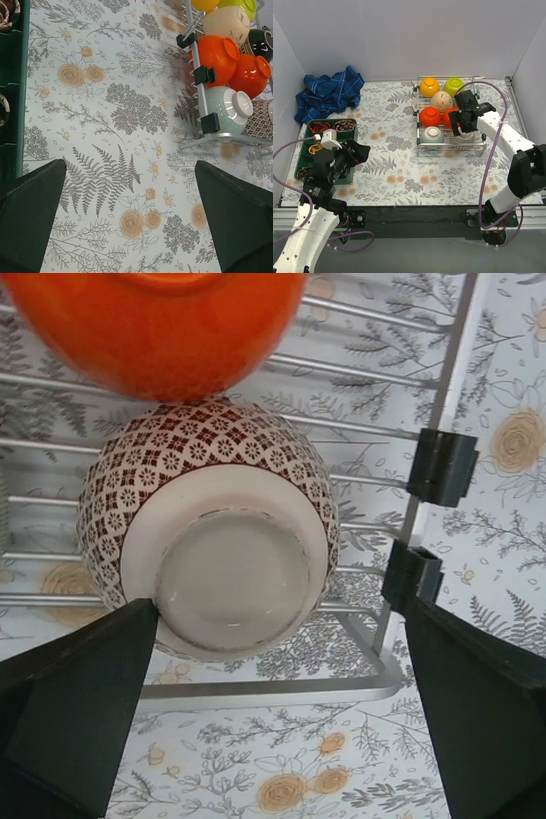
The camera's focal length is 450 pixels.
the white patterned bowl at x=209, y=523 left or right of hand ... Left.
